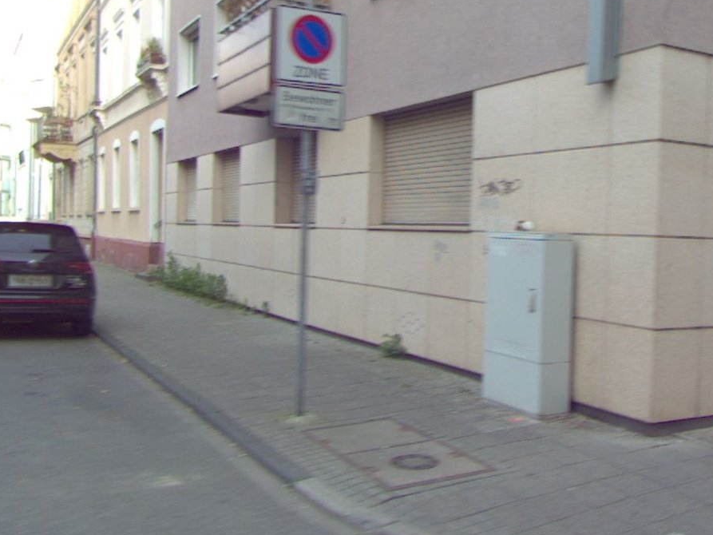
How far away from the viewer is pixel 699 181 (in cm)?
580

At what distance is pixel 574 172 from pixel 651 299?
3.99ft

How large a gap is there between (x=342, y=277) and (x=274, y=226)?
2528 mm

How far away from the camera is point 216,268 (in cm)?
1486

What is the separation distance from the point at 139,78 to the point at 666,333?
18.3 m

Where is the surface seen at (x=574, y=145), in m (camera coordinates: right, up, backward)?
(1.79, 0.96, -6.31)

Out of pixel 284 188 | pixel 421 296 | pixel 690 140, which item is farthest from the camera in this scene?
pixel 284 188

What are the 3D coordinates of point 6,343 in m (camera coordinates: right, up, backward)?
(-4.32, -0.90, -10.12)

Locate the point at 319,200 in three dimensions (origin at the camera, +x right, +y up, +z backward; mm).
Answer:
(-495, 880, -10771)

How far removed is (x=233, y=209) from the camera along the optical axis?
14.8 meters

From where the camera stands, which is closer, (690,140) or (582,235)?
(690,140)

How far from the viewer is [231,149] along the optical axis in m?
14.9

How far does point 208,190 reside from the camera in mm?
15435

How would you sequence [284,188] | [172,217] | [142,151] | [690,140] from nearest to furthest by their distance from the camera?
1. [690,140]
2. [284,188]
3. [172,217]
4. [142,151]

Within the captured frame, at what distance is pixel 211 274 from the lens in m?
15.1

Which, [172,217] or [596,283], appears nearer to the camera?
[596,283]

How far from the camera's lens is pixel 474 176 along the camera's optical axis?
24.6ft

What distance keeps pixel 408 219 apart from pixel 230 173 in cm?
707

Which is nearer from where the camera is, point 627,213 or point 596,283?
point 627,213

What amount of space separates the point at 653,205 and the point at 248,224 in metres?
8.69

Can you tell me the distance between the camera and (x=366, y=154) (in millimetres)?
9652

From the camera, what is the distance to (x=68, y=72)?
114 feet

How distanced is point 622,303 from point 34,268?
810 cm
